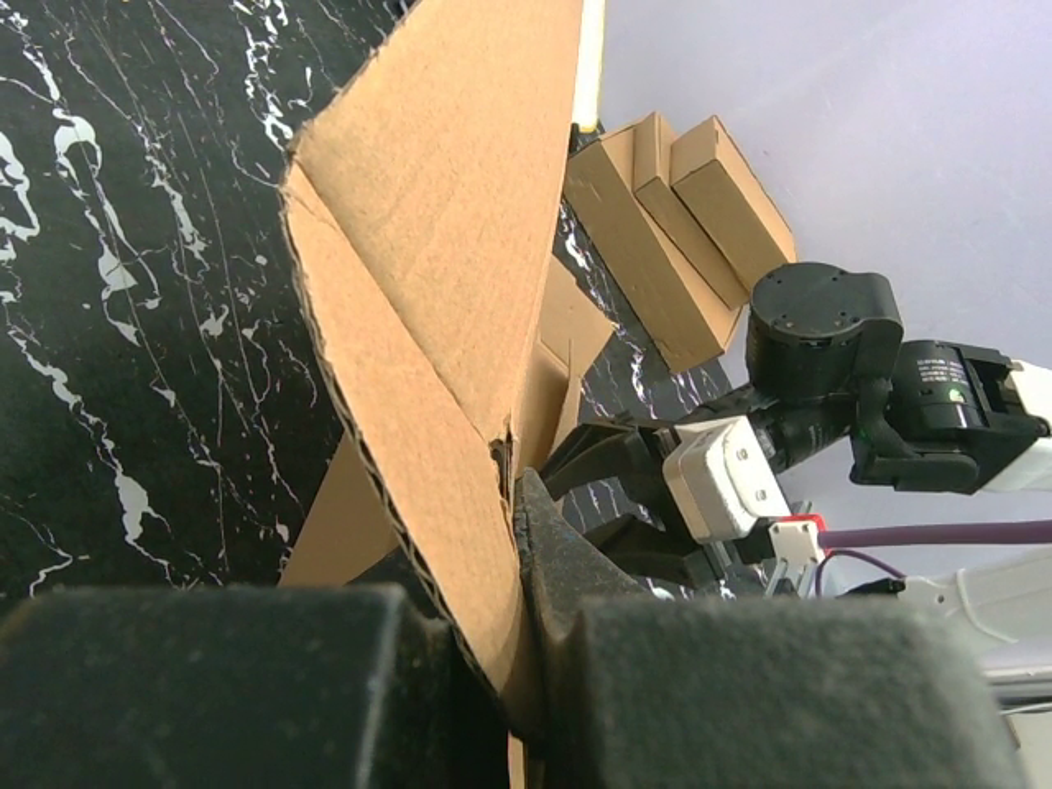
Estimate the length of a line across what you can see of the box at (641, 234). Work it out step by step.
Physical size ≈ 25.8 cm
Edges: (588, 144), (714, 356)
Apparent size = √((714 − 588)² + (356 − 144)²) = 247 px
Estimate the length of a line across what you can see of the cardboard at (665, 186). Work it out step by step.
Physical size ≈ 20.5 cm
Edges: (636, 125), (715, 291)
Apparent size = √((715 − 636)² + (291 − 125)²) = 184 px
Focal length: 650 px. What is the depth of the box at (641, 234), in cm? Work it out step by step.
Distance = focal length × physical size ÷ apparent size = 650 × 25.8 ÷ 247 = 67.9 cm
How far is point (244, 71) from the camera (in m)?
0.403
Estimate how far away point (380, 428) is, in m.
0.074
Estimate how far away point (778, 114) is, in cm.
78.4
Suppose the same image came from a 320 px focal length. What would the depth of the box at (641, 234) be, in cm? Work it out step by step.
Distance = focal length × physical size ÷ apparent size = 320 × 25.8 ÷ 247 = 33.4 cm
